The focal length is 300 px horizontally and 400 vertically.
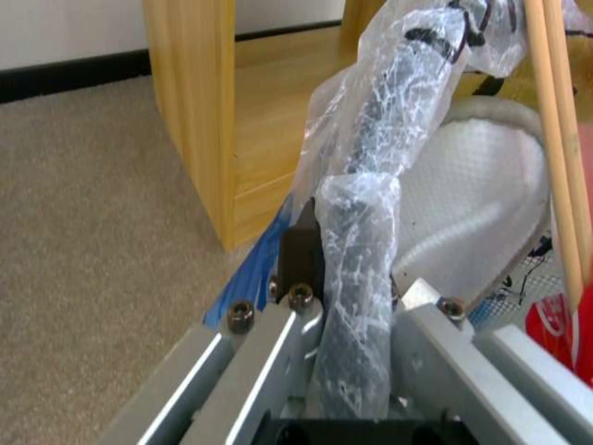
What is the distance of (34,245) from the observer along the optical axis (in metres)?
0.469

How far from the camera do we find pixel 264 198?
55.0cm

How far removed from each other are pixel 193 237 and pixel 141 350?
166mm

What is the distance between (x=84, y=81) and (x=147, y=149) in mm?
240

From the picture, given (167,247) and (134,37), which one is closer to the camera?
(167,247)

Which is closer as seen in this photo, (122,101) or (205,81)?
(205,81)

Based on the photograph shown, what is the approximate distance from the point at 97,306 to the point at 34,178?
0.875 ft

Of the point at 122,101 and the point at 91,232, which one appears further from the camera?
the point at 122,101

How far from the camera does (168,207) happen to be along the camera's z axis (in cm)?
55.2

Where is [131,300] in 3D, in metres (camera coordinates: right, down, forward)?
(-0.246, 0.083, 0.447)

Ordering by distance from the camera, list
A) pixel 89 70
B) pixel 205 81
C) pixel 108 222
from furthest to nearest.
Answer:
pixel 89 70 → pixel 108 222 → pixel 205 81

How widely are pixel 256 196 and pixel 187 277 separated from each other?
153 millimetres

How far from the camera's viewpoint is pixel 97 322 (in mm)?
421

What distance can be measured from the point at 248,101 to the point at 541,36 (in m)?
0.613

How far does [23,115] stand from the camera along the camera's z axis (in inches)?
24.72

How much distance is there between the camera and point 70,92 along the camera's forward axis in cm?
69.2

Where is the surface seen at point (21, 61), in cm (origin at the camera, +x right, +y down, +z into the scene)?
(-57.9, -26.2, 62.4)

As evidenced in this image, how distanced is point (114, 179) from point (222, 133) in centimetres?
29.4

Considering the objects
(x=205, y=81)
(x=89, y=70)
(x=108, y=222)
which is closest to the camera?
(x=205, y=81)

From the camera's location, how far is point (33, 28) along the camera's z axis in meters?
0.609

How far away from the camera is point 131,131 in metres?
0.651

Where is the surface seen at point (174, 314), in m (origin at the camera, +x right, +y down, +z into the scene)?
(-0.180, 0.099, 0.445)

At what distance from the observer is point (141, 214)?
0.536m
